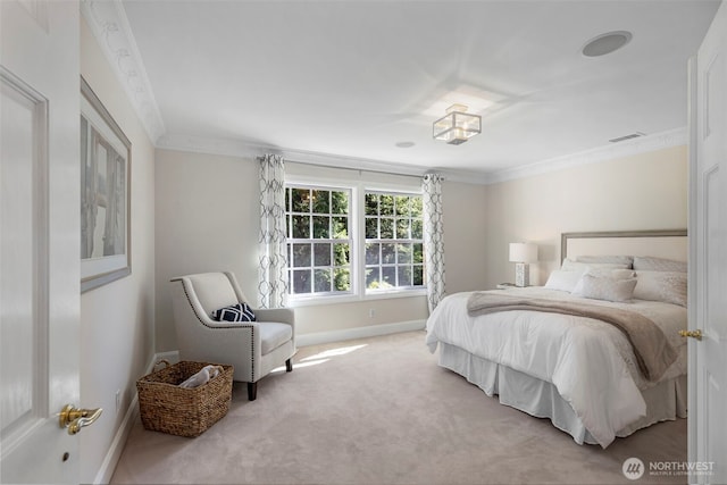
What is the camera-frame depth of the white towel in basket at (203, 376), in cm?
247.9
